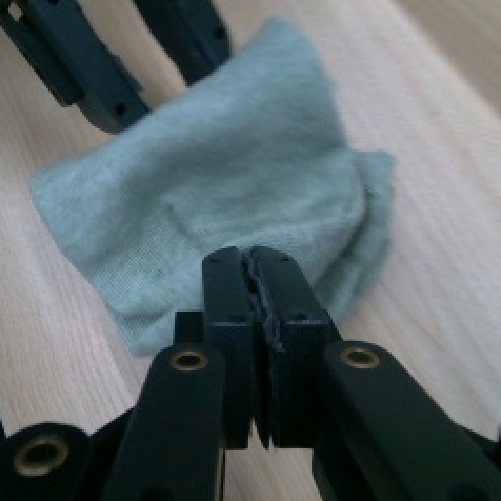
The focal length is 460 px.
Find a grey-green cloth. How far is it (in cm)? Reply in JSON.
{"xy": [234, 171], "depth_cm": 9.8}
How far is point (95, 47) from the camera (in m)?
0.108
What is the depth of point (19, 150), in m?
0.164
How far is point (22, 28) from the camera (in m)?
0.109
